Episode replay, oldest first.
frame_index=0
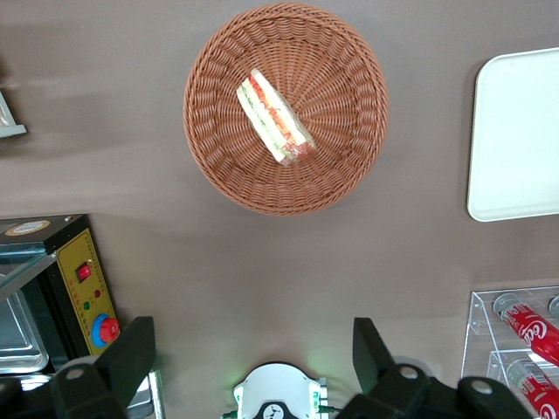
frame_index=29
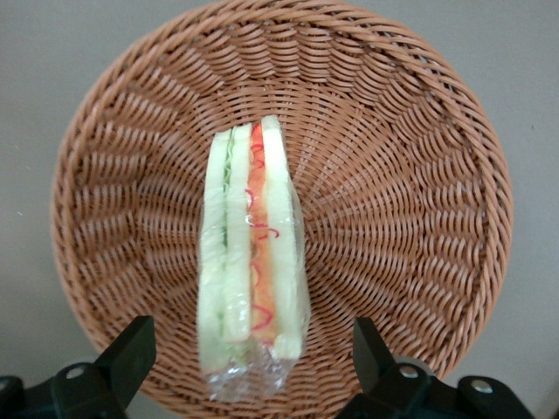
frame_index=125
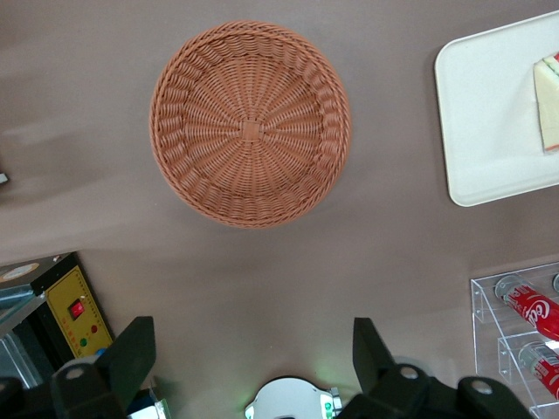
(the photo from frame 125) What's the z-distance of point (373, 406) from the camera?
3.3 inches
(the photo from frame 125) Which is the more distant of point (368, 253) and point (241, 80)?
Point (368, 253)
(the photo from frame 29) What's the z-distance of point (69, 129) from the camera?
8.1 inches
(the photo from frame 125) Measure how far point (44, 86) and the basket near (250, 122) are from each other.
12.7 inches
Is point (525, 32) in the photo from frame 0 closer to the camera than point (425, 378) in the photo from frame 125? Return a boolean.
False
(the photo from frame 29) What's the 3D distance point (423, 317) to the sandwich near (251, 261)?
5.9 inches
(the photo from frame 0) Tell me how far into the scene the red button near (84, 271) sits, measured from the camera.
22.6 inches
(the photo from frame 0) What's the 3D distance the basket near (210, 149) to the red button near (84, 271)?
12.0 inches
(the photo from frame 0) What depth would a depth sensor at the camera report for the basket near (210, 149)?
20.6 inches
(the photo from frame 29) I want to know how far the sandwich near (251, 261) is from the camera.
6.5 inches
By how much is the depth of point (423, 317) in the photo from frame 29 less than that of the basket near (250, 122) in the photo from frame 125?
11.2 inches
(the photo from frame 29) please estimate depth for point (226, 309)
6.1 inches
